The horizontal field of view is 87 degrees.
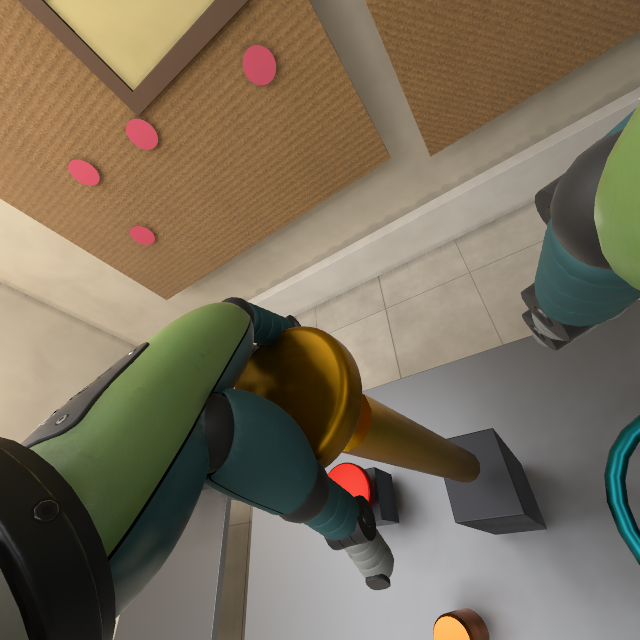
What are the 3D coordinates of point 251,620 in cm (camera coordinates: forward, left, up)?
(72.6, 14.8, -64.9)

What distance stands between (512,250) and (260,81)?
1.411 m

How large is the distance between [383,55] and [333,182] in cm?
52.0

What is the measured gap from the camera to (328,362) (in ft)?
0.465

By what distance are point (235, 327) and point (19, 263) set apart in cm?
275.5

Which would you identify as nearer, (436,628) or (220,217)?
(436,628)

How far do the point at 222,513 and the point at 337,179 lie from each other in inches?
62.26

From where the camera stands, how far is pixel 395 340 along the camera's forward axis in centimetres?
186.8

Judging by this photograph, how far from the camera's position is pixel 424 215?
184.4cm

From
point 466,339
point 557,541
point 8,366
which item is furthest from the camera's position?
point 8,366

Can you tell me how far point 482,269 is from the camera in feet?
5.834

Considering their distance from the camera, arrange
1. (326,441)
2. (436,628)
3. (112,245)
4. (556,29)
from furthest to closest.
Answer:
1. (112,245)
2. (556,29)
3. (436,628)
4. (326,441)

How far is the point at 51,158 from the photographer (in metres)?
1.450

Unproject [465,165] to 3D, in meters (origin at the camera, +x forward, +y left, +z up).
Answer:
(1.755, -0.761, 0.808)

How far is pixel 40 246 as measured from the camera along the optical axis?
202.3 centimetres

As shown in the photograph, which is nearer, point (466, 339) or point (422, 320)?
point (466, 339)

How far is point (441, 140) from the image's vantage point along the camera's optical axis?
4.829ft

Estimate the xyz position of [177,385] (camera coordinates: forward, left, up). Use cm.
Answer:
(8.8, 3.7, -1.7)

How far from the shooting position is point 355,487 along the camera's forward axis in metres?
0.609

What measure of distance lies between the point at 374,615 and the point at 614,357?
0.629 metres

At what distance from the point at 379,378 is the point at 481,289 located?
2.291ft

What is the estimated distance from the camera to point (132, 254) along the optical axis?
188.0cm

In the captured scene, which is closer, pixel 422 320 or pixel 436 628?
pixel 436 628
